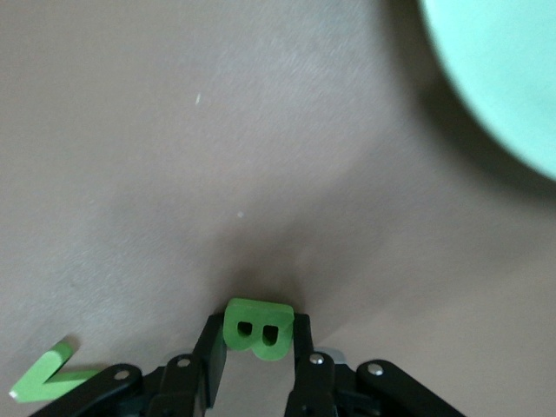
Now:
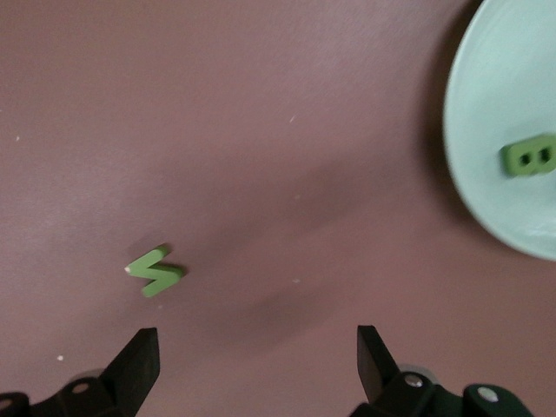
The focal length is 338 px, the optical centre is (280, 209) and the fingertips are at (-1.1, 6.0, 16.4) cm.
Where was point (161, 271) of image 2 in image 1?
[65, 383]
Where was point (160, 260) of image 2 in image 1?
[61, 365]
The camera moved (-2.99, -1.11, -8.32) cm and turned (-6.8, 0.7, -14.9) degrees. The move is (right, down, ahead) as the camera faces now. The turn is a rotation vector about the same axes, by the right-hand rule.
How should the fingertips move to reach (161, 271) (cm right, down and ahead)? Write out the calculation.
In image 1: (65, 383)
Lens distortion: small
Corrected for the turn = (65, 383) rotated by (6.8, -0.7, 14.9) degrees = (37, 278)
Shift in x = 37 - 161 = -124 px
Pixels from centre = 37 - 280 = -243 px
Depth = (focal length * move right - pixels from centre * move ahead) / shift = (338 * (-2.99) - (-243) * (-8.32)) / (-124) = (-1010.62 - 2021.76) / (-124) = -3032.38 / (-124) = 24.5 cm
Right of the camera = (x - centre x) * depth / focal length = (161 - 280) * 24.5 / 338 = -8.6 cm
Down from the camera = (y - centre y) * depth / focal length = (271 - 209) * 24.5 / 338 = 4.5 cm
From the fingertips = (right, down, depth) - fingertips = (-8.6, 4.5, 24.5) - (-1.1, 6.0, 16.4) = (-7.5, -1.5, 8.1) cm
Would the fingertips close on that exact spot? no
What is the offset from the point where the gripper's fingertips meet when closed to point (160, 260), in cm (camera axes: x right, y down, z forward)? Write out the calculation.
In image 1: (61, 365)
Lens distortion: small
Corrected for the turn = (61, 365) rotated by (6.8, -0.7, 14.9) degrees = (36, 261)
Shift in x = 36 - 160 = -124 px
Pixels from centre = 36 - 280 = -244 px
Depth = (focal length * move right - pixels from centre * move ahead) / shift = (338 * (-2.99) - (-244) * (-8.32)) / (-124) = (-1010.62 - 2030.08) / (-124) = -3040.7 / (-124) = 24.5 cm
Right of the camera = (x - centre x) * depth / focal length = (160 - 280) * 24.5 / 338 = -8.7 cm
Down from the camera = (y - centre y) * depth / focal length = (260 - 209) * 24.5 / 338 = 3.7 cm
From the fingertips = (right, down, depth) - fingertips = (-8.7, 3.7, 24.5) - (-1.1, 6.0, 16.4) = (-7.6, -2.3, 8.1) cm
Would the fingertips close on that exact spot? no
